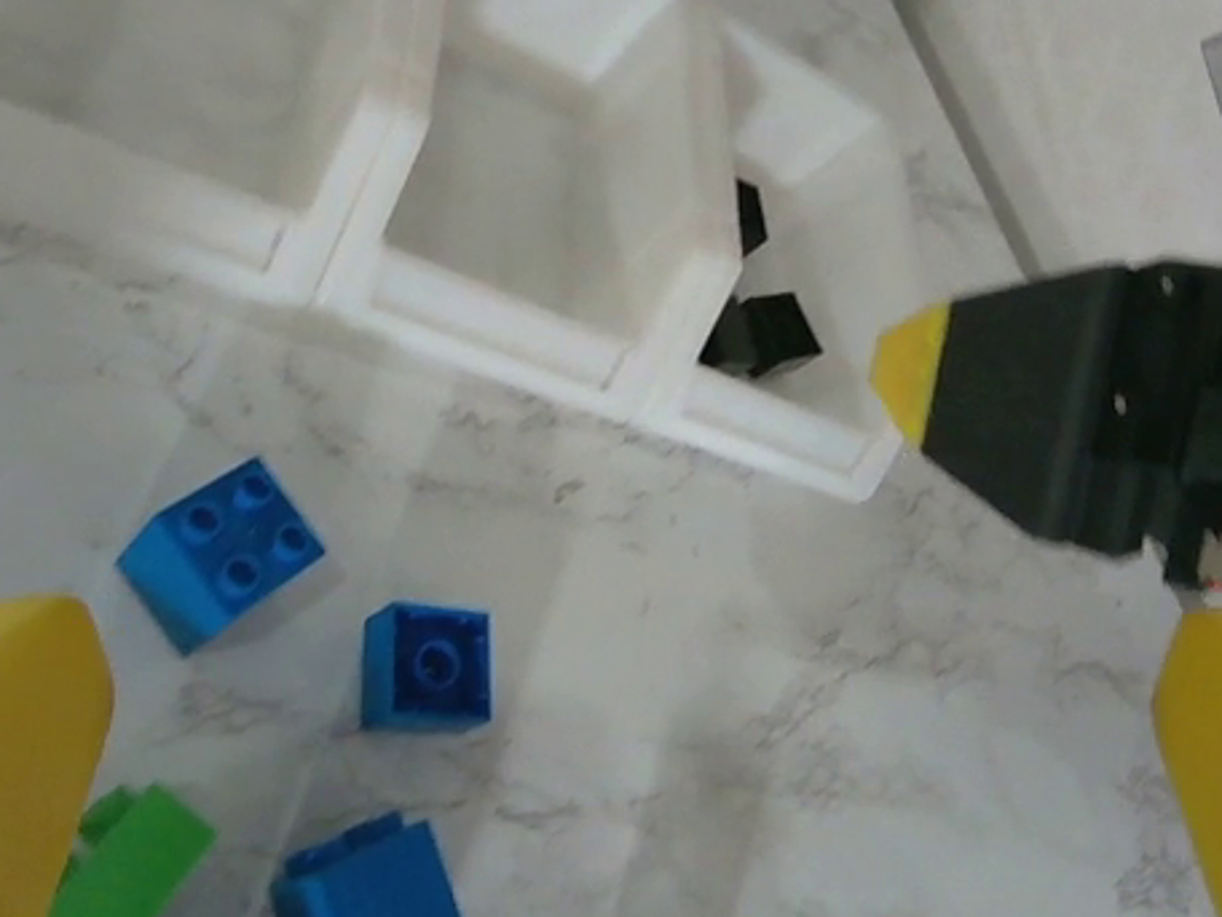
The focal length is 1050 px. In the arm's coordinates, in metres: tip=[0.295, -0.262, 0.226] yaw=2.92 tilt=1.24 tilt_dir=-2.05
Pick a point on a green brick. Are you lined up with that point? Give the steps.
Green brick: at (116, 883)
Going straight down, the gripper lands at: (99, 896)
Gap right in the picture ≈ 0.002 m
Gap up in the picture ≈ 0.003 m
Picture right, in the arm's axes = (cos(yaw), sin(yaw)) = (cos(2.92), sin(2.92)) = (-0.976, 0.220)
Picture up, in the arm's axes = (-sin(yaw), cos(yaw)) = (-0.220, -0.976)
Move = gap right × picture right + gap up × picture up = 0.002 × (-0.976, 0.220) + 0.003 × (-0.220, -0.976) = (-0.003, -0.002) m
Goal = tip + move = (0.295, -0.262) + (-0.003, -0.002) = (0.292, -0.264) m
Distance to move = √((-0.003)² + (-0.002)²) = 0.004 m
Lined up (within 0.02 m)? 0.004 < 0.02, so yes
